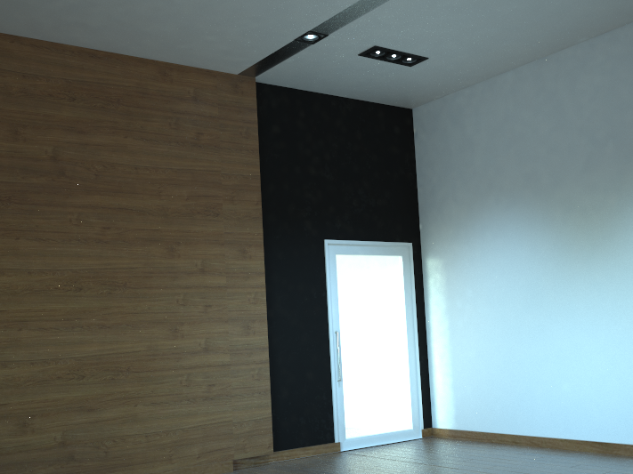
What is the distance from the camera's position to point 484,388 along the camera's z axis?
801 cm

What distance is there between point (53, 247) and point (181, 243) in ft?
3.67

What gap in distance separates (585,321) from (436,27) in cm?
292

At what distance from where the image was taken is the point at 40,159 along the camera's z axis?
21.2ft

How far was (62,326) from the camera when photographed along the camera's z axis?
6381 millimetres

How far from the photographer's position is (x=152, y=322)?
682 centimetres

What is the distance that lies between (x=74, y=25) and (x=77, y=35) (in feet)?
0.66

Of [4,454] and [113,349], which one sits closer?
[4,454]

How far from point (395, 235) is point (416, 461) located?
2669mm

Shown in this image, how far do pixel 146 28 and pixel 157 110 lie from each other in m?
0.86

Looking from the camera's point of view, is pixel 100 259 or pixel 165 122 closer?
pixel 100 259

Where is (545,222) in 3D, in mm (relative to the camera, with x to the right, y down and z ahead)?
(2181, -135, 7468)

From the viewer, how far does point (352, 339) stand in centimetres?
818

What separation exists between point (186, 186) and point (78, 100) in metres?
1.15

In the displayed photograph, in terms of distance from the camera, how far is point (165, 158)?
711 centimetres

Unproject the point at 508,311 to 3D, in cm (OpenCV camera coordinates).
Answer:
(192, 75, 779)

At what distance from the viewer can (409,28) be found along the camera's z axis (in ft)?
22.1

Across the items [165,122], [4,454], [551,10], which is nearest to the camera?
[4,454]

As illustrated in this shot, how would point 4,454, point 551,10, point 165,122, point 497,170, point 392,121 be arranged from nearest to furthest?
point 4,454, point 551,10, point 165,122, point 497,170, point 392,121

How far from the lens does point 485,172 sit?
8124 millimetres

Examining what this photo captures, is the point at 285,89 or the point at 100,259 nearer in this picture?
the point at 100,259

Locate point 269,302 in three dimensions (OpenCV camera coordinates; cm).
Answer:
(-46, 64, 764)

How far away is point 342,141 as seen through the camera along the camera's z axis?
8.43m
